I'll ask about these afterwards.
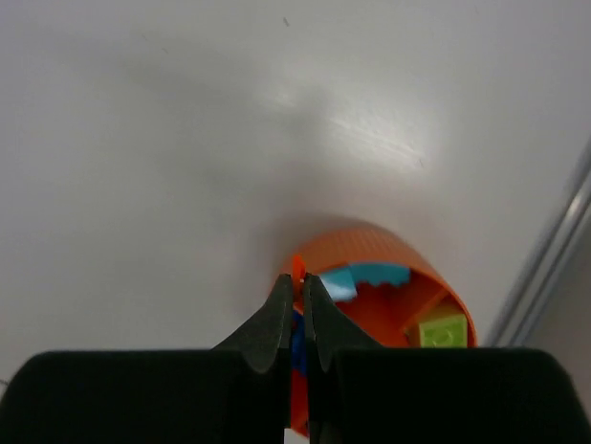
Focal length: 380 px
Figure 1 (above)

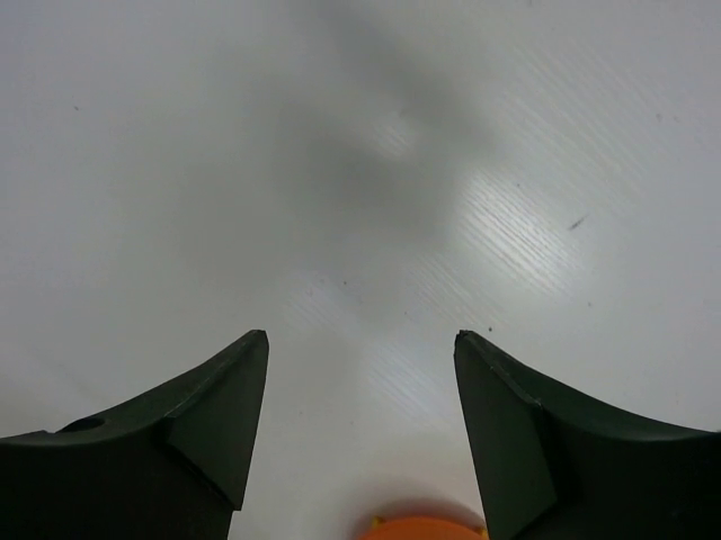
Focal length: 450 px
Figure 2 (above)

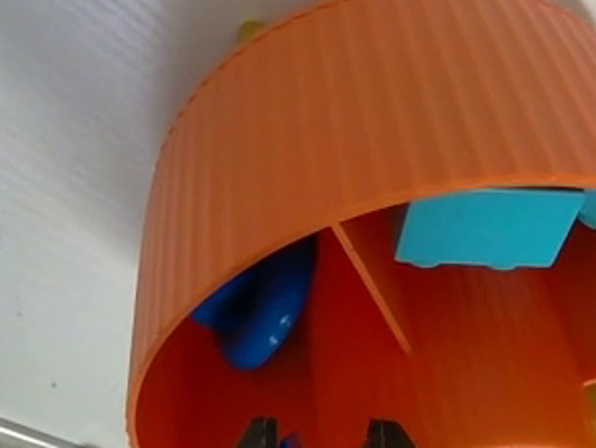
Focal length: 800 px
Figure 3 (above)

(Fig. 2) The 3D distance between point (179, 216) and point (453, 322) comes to 0.207 m.
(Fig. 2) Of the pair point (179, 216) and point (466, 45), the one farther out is point (179, 216).
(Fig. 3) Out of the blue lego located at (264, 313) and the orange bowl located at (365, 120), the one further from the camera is the blue lego.
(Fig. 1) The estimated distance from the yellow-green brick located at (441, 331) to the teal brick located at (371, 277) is 0.058 m.
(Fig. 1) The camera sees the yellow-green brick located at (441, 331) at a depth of 0.240 m.
